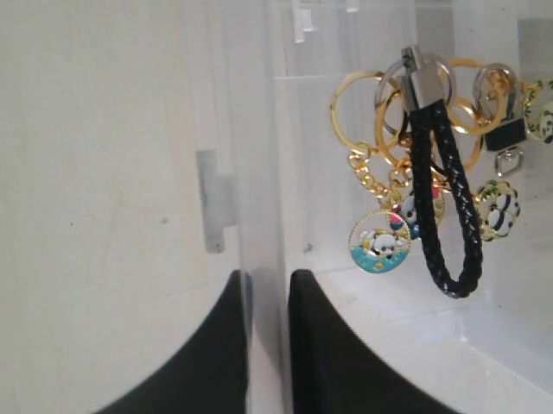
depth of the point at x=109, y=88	29 centimeters
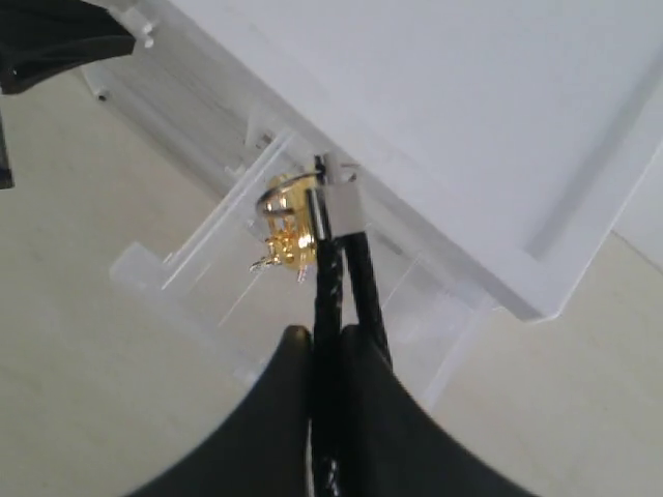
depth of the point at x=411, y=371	45 centimeters
